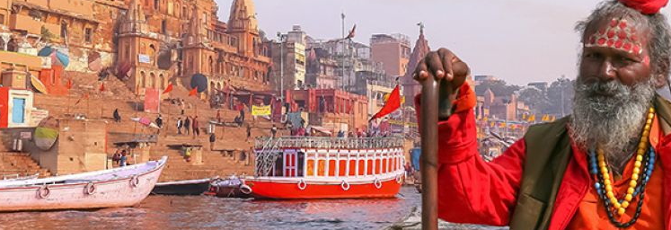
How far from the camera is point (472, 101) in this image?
2.84m

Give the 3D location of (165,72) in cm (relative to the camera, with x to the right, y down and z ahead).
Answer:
(-1264, -317, 5922)

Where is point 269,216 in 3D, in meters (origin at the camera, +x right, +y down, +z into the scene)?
(-2.26, 3.42, 27.17)

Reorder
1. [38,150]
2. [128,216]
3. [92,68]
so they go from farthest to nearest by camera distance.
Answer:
[92,68] > [38,150] > [128,216]

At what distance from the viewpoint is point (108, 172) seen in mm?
28432

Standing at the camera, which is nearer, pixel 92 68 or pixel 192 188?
pixel 192 188

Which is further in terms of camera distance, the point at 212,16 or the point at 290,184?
the point at 212,16

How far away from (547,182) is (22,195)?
25.0m

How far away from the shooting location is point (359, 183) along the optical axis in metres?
37.2

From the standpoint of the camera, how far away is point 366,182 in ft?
123

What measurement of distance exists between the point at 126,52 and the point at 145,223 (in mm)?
38208

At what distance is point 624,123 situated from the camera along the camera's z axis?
2876 millimetres

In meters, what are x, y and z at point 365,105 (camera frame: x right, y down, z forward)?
(2.82, -0.91, 77.75)

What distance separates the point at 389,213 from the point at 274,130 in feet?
80.2

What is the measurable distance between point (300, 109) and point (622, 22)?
2568 inches

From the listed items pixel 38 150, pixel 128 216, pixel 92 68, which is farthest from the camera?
pixel 92 68

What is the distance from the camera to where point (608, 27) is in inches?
115

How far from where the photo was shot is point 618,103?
9.57 ft

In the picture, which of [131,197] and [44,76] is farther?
[44,76]

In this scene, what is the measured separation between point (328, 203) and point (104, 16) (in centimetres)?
3301

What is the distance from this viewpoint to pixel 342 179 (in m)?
36.4

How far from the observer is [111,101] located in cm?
4743

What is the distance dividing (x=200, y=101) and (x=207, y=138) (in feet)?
42.8
